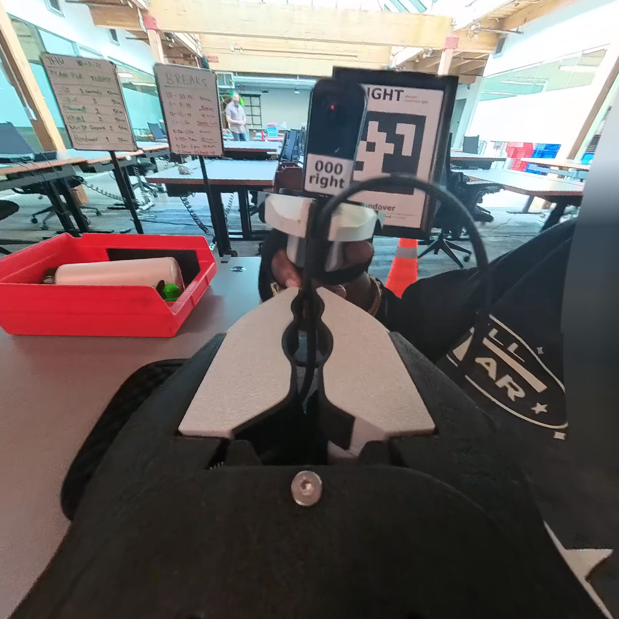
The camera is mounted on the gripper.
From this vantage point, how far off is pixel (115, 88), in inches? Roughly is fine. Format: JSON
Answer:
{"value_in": 44}
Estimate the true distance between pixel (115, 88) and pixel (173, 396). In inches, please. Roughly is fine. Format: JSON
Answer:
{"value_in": 64}
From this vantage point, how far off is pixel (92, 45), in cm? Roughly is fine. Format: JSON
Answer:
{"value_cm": 480}
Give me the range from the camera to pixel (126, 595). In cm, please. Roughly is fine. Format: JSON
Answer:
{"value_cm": 4}
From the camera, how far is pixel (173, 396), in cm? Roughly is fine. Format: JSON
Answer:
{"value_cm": 7}
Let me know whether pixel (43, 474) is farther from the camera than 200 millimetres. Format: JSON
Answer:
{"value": true}
